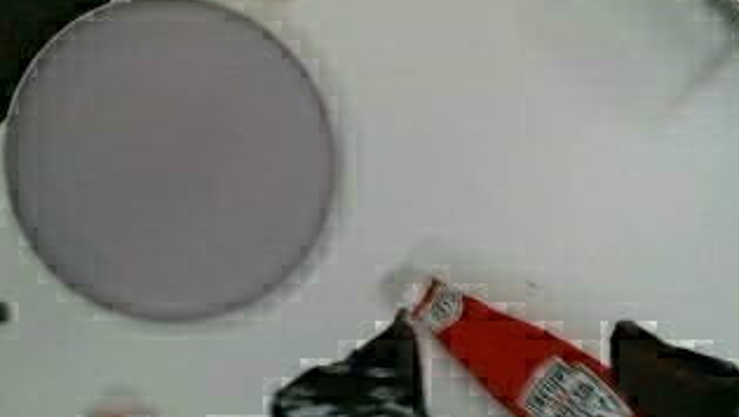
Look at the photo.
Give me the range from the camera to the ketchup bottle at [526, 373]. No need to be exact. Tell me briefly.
Roughly 55 centimeters.
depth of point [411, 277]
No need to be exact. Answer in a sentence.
The depth is 58 centimeters.
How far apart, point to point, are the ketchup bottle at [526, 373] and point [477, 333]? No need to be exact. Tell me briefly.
Looks like 5 centimeters.
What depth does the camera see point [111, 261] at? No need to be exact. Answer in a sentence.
The camera is 55 centimeters from point [111, 261].
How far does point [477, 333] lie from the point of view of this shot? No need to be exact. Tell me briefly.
Roughly 56 centimeters.
